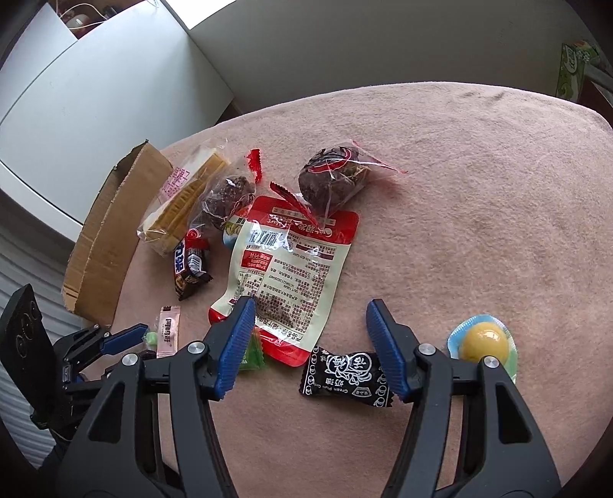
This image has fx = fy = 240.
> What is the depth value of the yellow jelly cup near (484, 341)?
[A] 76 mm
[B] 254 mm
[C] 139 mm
[A]
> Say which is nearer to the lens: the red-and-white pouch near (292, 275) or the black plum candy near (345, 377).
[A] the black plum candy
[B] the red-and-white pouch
[A]
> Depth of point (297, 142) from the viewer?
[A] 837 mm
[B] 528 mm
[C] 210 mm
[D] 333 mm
[C]
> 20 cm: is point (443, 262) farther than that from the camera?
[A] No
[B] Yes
[A]
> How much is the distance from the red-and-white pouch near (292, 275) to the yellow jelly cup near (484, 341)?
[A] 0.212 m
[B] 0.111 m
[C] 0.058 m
[B]
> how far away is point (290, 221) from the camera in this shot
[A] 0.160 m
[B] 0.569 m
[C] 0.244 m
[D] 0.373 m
[A]
